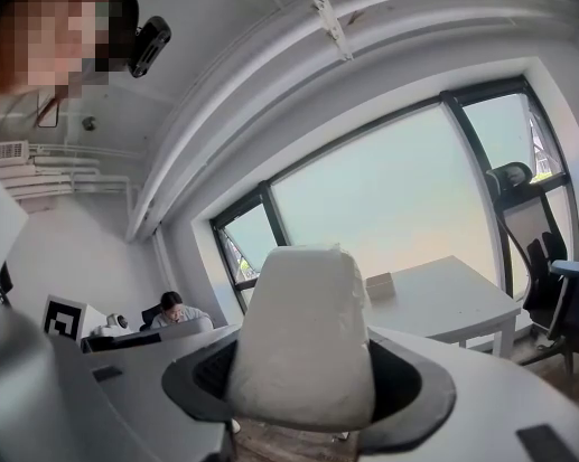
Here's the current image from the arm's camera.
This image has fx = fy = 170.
Input: What's the range from the camera to the point at 409,297, in cm? Just the number.
Output: 52.0
Input: what depth is the spot seen at 304,332 at
Give it in cm. Just the number.
Output: 7.1
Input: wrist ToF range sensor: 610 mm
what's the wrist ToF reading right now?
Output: The wrist ToF sensor reads 610 mm.
Input: Please tell me the depth of the point at 356,329 as seen from the camera. Give it in cm. Just the number.
Output: 7.3
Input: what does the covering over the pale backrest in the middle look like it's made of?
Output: It looks like thin, wrinkled plastic wrap.
Input: Okay, how far behind the point at 339,326 does the point at 332,149 sit, in cm? Just the number.
Output: 113.5
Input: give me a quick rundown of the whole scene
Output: It's a wide-angle, tilted view of an office with white walls, exposed ceiling pipes and big dark-framed windows. There are desks and office chairs around the room, and a dark-haired person sits in the background on the left. Part of another person, with the face pixelated, shows at the top left corner.
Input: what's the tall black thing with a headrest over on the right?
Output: It's a black office chair with a headrest.
